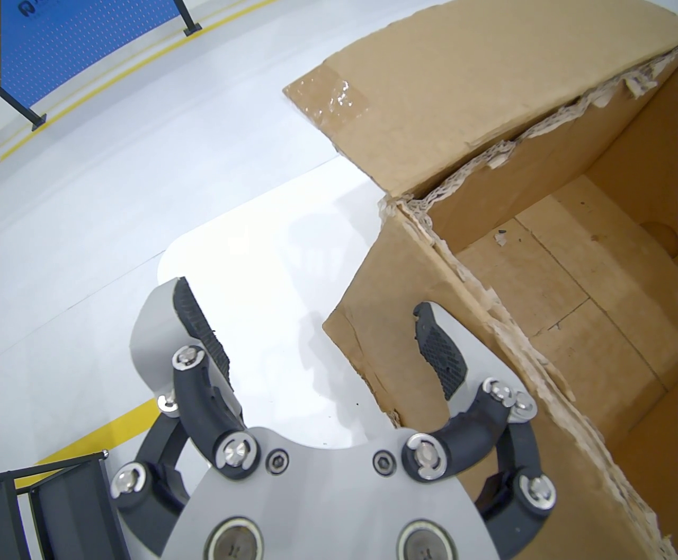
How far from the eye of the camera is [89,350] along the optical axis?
1.01m

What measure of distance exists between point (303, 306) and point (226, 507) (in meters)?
0.23

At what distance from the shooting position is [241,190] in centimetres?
118.0

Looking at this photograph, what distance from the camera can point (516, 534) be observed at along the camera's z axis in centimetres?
5.1

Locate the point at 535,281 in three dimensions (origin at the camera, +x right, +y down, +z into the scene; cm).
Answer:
(21.3, -0.4, 25.2)

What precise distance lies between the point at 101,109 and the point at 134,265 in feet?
4.68

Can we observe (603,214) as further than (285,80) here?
No

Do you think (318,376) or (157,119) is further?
(157,119)

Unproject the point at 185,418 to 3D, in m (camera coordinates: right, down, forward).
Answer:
(-0.041, 0.038, 0.070)

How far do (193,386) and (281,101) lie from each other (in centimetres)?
167.4

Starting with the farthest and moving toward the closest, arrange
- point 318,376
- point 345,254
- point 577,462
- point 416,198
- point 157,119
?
point 157,119 → point 345,254 → point 318,376 → point 416,198 → point 577,462

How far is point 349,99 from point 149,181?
156.2 centimetres

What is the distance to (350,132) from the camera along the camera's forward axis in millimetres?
138

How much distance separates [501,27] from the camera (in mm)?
145

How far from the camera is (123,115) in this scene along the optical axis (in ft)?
5.09

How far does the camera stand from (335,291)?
0.904 feet

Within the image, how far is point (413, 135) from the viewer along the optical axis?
5.08 inches

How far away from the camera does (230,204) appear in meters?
1.16

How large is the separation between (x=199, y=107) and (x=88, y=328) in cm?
133.9

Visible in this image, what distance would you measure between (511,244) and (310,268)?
8.72 inches

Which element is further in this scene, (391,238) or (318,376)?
(318,376)

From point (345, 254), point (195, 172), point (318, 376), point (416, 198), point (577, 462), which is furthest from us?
point (195, 172)

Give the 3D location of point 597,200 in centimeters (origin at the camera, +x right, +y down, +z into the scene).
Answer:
(31.5, -10.0, 27.3)
